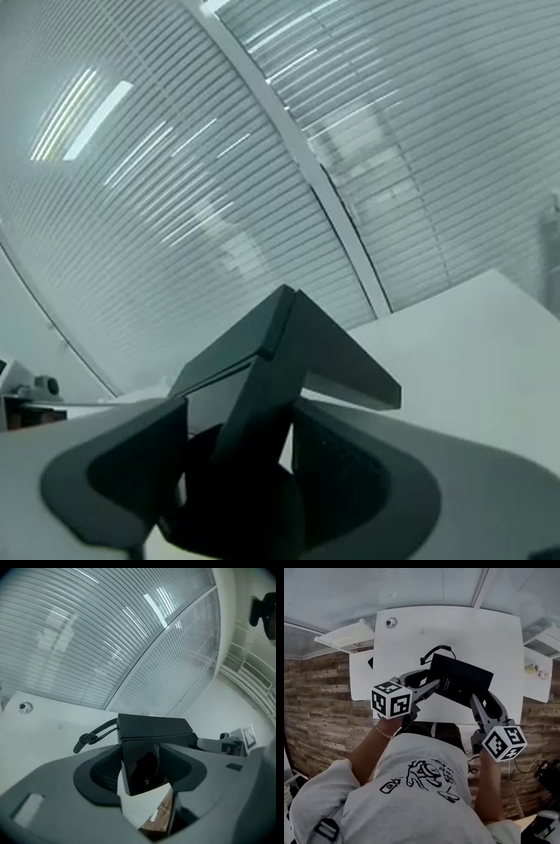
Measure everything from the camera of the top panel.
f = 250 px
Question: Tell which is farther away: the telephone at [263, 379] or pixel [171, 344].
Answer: Pixel [171, 344].

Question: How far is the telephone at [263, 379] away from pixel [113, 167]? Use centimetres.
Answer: 66.4 cm.

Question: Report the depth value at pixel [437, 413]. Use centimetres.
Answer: 32.2 cm.

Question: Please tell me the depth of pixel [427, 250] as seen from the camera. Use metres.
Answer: 0.508 m.

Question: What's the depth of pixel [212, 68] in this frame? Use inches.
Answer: 16.0 in.

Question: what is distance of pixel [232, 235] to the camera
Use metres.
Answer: 0.555 m.

